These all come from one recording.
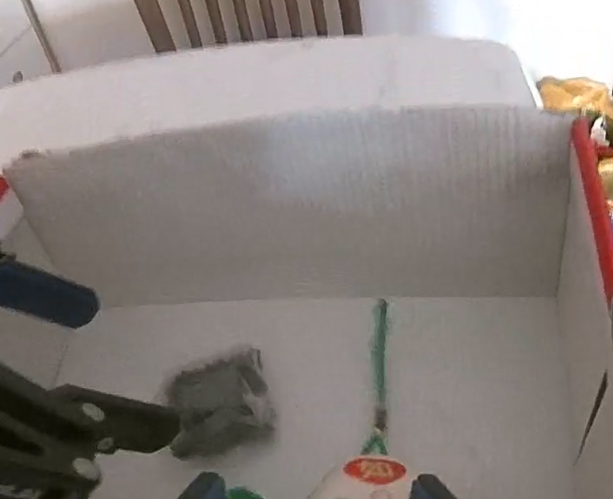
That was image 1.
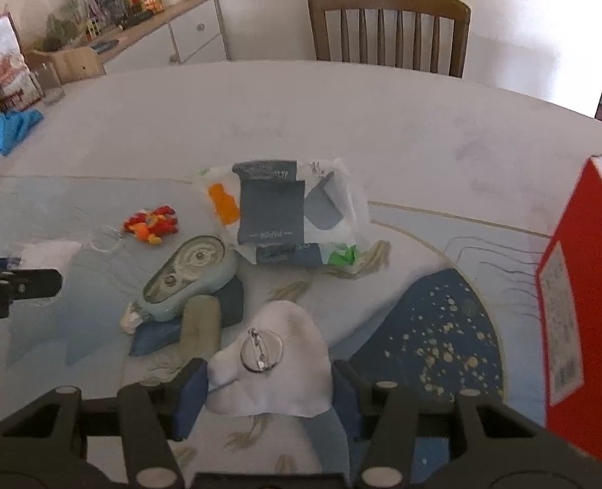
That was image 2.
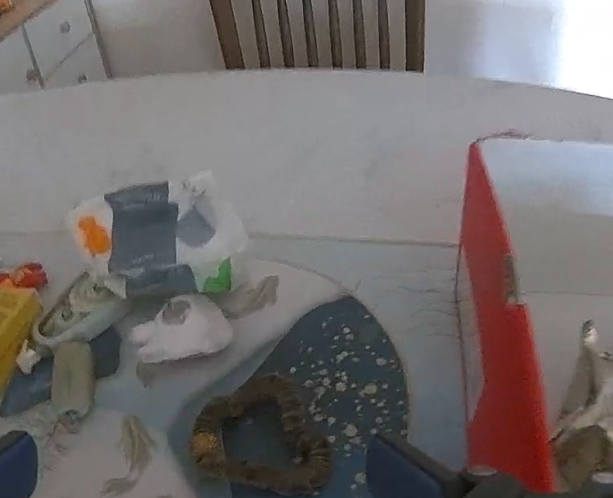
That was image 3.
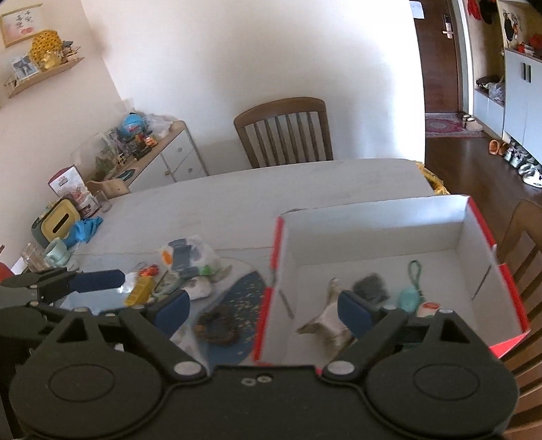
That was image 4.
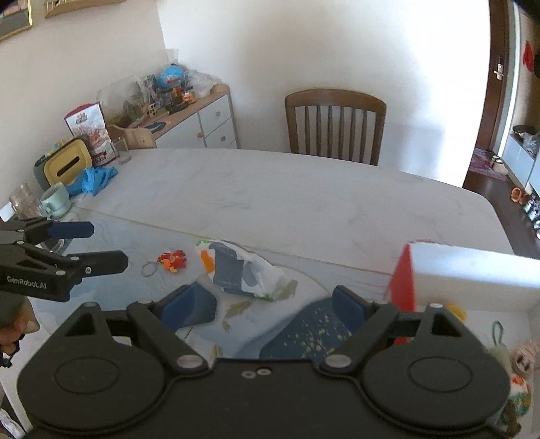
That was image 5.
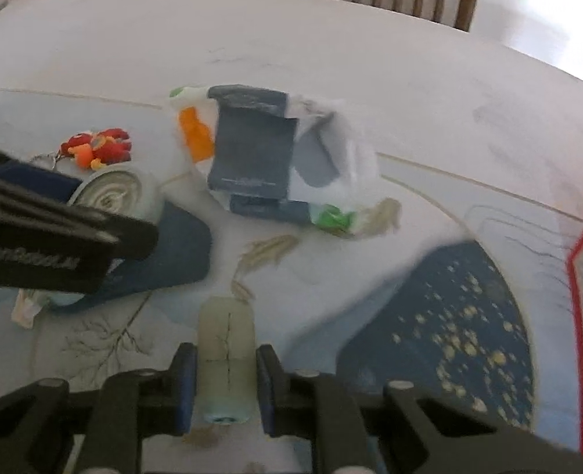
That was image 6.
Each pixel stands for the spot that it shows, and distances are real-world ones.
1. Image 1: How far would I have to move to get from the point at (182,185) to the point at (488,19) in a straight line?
about 1095 millimetres
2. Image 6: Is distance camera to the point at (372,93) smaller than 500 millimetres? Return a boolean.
true
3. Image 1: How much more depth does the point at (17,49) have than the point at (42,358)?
about 950 millimetres
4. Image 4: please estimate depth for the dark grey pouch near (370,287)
about 326 millimetres
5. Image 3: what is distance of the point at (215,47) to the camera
about 1319 millimetres
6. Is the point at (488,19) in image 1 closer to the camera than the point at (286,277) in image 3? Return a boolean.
false
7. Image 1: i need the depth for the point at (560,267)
about 276 millimetres
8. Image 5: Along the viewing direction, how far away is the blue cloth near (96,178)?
about 601 millimetres
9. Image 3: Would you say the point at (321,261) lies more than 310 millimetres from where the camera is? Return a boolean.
true
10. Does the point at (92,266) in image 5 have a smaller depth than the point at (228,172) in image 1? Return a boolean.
true
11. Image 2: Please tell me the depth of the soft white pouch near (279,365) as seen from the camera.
about 133 millimetres
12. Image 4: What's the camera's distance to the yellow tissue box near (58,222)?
about 733 millimetres
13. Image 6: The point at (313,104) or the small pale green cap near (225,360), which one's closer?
the small pale green cap near (225,360)
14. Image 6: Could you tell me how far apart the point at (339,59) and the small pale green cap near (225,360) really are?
about 322 millimetres
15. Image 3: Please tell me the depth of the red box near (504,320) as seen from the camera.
about 226 millimetres
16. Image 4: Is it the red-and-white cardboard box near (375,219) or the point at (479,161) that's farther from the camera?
the point at (479,161)
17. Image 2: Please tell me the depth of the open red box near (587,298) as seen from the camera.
about 165 millimetres
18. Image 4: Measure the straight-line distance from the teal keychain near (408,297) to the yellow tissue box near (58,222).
about 1074 millimetres
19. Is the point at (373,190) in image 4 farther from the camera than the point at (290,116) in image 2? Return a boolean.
true
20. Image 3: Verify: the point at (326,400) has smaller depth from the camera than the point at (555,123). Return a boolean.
true
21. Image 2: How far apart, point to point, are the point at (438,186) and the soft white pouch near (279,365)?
about 250 millimetres
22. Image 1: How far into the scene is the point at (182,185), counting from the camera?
about 288 millimetres
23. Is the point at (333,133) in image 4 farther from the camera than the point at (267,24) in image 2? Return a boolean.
true
